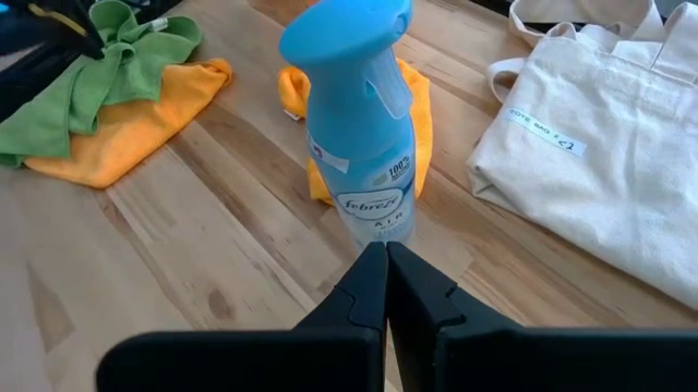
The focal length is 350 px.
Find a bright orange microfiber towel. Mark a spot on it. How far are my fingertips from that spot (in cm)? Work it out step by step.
Where the fingertips would meet: pixel (390, 256), depth ≈ 10.9 cm
Bright orange microfiber towel: pixel (139, 123), depth ≈ 42.8 cm
Ahead = object depth − fingertip depth = 42.8 − 10.9 = 31.9 cm
Right of the fingertips ≈ -27.5 cm
Down from the fingertips ≈ -10.8 cm
Distance = √(ahead² + right² + down²) = √(31.9² + (-27.5)² + (-10.8)²) = 43.5 cm
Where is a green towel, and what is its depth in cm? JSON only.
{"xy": [117, 80], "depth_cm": 42.6}
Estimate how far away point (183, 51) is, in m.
0.473
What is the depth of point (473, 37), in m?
0.436
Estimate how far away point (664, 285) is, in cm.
26.0
